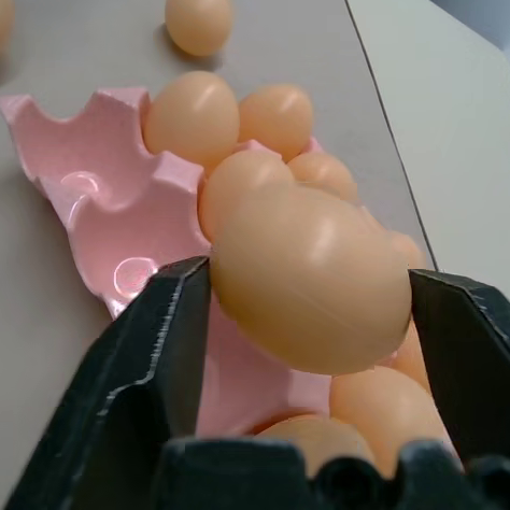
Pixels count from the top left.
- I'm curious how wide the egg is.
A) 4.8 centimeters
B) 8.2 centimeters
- A
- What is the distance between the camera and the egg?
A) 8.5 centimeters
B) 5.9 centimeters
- A
